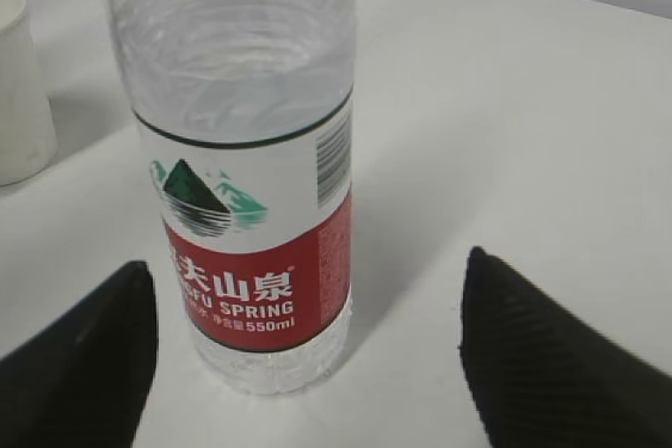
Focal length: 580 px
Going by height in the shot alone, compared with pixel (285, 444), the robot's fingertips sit higher.
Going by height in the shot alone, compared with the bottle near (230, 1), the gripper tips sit lower.
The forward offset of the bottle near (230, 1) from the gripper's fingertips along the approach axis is 4.0 cm.
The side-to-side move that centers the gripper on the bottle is 1.7 cm left.
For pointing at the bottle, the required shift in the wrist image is up.
